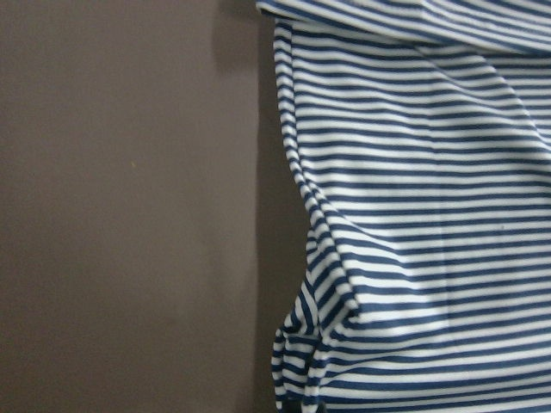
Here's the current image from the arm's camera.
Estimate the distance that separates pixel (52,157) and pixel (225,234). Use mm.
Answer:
82 mm.
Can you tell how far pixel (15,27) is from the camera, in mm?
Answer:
179 mm.
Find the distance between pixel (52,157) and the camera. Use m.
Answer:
0.173 m.
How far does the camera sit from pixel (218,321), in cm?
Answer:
17.5 cm.
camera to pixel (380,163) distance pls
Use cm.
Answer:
19.8 cm.
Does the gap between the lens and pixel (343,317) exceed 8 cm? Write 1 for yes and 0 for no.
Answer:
1
